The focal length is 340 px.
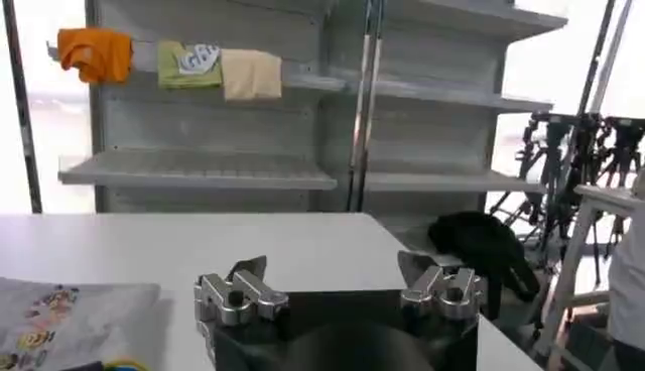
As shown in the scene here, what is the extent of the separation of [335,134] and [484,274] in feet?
2.73

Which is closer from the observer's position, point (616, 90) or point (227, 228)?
point (227, 228)

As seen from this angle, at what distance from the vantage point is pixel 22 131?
886mm

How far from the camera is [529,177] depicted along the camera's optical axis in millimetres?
1839

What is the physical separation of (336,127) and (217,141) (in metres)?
0.55

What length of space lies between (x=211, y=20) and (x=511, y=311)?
1.79m

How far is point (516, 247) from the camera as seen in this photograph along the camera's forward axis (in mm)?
1351

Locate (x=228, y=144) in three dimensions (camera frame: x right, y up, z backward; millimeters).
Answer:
(-443, 213, -1508)

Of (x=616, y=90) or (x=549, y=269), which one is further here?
(x=616, y=90)

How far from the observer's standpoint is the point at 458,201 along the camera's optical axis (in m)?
1.87

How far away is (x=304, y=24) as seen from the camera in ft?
4.85

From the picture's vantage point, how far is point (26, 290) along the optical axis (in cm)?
36.3

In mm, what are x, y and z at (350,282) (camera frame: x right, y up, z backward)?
(32, -122, -448)

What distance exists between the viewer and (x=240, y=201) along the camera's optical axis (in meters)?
1.55

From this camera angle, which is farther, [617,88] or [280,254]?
[617,88]

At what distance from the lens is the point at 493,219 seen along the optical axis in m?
1.46

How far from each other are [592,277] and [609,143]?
95.1 cm

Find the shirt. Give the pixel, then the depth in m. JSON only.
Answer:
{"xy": [70, 324], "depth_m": 0.315}
